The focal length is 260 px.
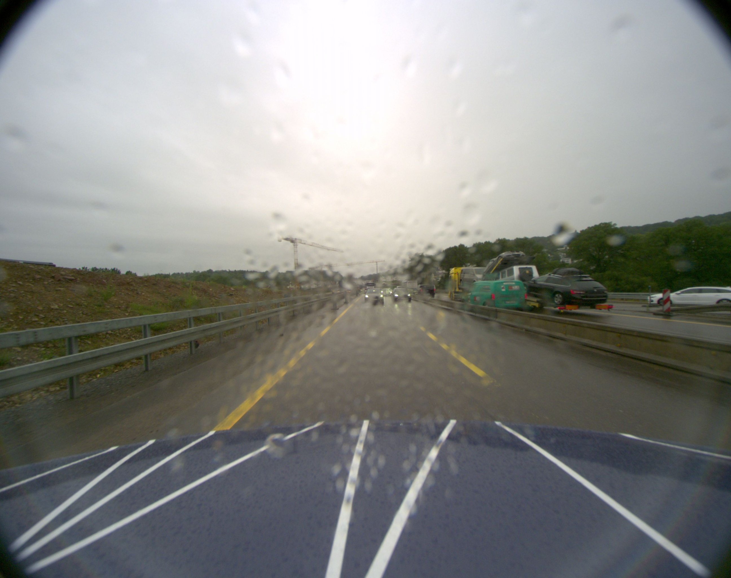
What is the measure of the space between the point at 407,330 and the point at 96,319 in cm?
1222

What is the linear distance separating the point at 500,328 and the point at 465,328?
137 cm

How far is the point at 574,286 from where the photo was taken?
40.3ft

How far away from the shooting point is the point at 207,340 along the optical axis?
6.64 metres

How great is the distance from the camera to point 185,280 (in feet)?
60.8

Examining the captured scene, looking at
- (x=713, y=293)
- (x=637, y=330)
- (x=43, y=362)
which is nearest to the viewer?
(x=43, y=362)

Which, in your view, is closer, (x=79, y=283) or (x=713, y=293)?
(x=79, y=283)

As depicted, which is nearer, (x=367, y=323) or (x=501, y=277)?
(x=367, y=323)

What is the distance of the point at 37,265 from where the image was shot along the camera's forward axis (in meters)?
11.1

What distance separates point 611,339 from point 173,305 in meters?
18.3

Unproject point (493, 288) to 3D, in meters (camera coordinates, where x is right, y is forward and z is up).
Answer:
(6.49, 13.17, 0.19)

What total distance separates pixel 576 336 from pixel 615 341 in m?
1.05

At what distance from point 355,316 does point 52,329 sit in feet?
38.5

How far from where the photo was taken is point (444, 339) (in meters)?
8.14

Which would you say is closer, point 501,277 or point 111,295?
point 111,295

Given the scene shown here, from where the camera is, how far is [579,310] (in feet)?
37.5

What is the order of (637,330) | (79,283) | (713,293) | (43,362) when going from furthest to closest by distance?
(713,293), (79,283), (637,330), (43,362)

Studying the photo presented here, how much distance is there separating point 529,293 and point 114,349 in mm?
16956

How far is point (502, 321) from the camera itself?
10.3 meters

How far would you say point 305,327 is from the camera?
11.6 m

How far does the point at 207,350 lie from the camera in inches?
299

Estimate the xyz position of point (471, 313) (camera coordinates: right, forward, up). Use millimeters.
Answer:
(5460, 13410, -1130)

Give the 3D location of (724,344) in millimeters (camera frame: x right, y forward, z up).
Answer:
(9501, 6814, -1384)
